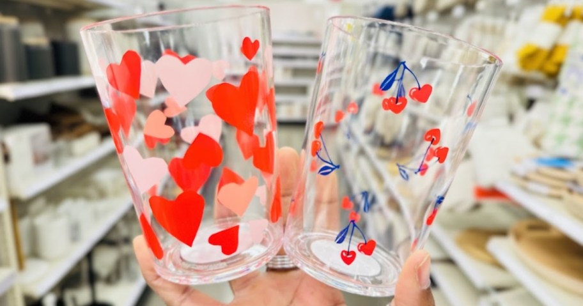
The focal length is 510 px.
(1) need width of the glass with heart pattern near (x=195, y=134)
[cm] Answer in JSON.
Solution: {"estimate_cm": 7.3}
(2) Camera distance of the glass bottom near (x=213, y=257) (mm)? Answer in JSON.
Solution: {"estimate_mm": 236}
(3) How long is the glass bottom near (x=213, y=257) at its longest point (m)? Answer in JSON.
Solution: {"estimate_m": 0.060}
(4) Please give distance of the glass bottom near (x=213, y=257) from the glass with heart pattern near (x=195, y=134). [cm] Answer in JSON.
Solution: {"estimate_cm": 5.7}
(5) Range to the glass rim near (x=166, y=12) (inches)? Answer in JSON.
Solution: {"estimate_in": 8.3}
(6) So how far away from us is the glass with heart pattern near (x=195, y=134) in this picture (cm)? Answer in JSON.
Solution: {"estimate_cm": 23.5}
